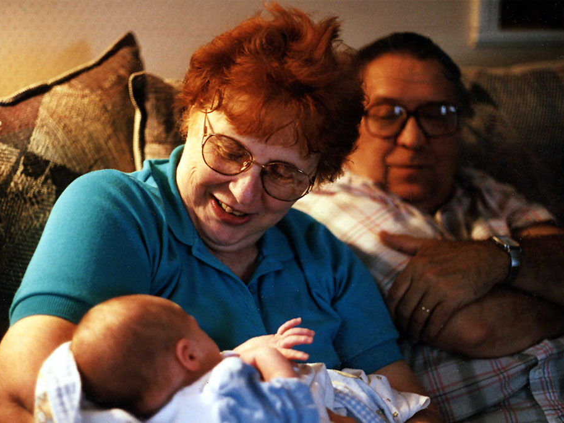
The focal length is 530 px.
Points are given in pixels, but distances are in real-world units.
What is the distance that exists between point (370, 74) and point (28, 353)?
886mm

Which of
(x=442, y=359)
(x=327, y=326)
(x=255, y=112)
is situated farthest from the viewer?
(x=442, y=359)

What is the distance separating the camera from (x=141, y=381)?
57 cm

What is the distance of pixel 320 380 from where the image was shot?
724mm

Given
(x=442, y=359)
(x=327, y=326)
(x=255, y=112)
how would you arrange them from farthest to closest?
(x=442, y=359) → (x=327, y=326) → (x=255, y=112)

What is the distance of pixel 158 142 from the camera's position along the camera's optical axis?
1.02 meters

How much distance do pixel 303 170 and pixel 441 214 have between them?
537mm

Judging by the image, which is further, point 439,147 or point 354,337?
point 439,147

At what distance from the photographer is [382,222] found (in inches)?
48.4

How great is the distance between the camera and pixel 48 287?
650mm

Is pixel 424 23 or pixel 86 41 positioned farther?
pixel 424 23

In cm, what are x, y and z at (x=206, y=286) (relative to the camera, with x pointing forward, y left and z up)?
(84, 12, -12)

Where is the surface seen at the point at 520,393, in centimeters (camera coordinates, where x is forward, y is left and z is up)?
(115, -52, -40)

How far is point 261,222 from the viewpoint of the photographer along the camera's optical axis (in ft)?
3.01

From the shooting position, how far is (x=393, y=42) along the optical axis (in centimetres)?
118

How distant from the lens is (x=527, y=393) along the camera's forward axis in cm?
115

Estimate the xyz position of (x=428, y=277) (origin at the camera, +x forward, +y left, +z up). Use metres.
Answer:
(1.14, -0.32, -0.14)

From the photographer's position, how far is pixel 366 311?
3.42 ft

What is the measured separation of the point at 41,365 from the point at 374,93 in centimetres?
89

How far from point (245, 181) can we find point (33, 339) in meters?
0.37

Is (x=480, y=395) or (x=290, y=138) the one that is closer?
(x=290, y=138)

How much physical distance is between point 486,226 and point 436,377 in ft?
1.23

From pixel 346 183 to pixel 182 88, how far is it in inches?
20.1
